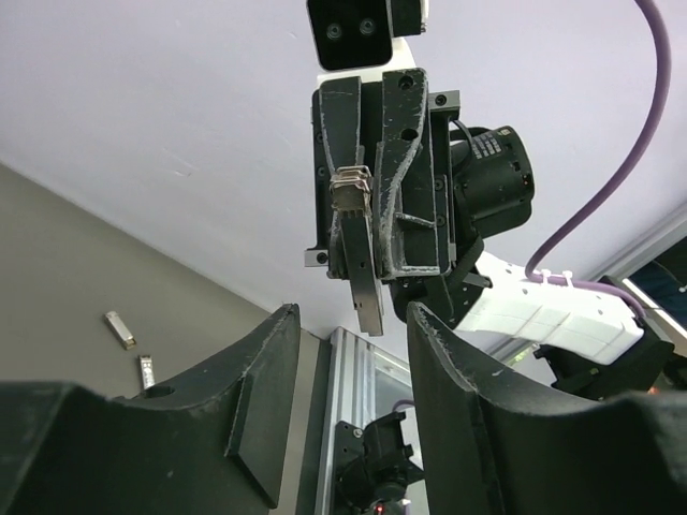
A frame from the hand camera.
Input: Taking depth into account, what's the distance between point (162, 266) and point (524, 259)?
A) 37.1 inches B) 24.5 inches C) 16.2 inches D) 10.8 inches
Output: B
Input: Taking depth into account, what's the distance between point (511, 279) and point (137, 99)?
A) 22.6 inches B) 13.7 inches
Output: A
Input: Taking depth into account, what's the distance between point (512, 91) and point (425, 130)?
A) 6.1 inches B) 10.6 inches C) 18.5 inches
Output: C
